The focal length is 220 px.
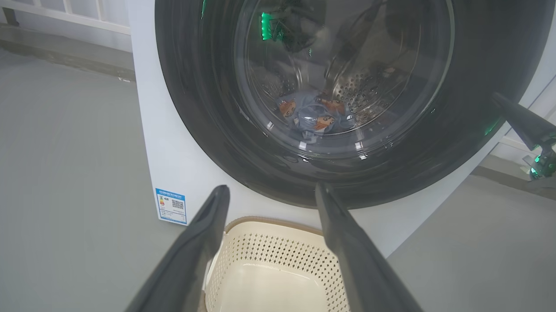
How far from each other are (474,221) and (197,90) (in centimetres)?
106.7

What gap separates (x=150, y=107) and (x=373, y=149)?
0.37m

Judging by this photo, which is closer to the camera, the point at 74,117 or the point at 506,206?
the point at 74,117

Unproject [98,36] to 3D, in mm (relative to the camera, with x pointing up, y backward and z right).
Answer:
(495, -834, -744)

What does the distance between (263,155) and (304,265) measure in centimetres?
30.8

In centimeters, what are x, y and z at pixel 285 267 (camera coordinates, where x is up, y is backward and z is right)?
(-26.2, -49.9, 1.7)

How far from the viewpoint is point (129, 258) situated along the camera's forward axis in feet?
1.44

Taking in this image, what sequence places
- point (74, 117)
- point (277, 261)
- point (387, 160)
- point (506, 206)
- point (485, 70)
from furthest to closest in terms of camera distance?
point (506, 206)
point (74, 117)
point (277, 261)
point (387, 160)
point (485, 70)

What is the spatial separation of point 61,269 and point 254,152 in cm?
44.2

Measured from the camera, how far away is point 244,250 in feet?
1.56

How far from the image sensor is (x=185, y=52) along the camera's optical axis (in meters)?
0.26

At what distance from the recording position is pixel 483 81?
9.45 inches

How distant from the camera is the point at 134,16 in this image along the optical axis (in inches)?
10.52

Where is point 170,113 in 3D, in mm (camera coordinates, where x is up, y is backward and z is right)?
(68, -340, -173)

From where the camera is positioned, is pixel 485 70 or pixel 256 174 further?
pixel 256 174

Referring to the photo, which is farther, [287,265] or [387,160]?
[287,265]

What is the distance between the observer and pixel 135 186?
1.917ft

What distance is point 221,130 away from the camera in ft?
1.05

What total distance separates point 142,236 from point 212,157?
30.3 centimetres

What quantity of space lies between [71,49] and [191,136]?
960mm

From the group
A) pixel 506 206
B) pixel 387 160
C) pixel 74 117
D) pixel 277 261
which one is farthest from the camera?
pixel 506 206

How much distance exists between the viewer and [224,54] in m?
0.29

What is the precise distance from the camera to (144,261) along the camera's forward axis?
1.440 ft
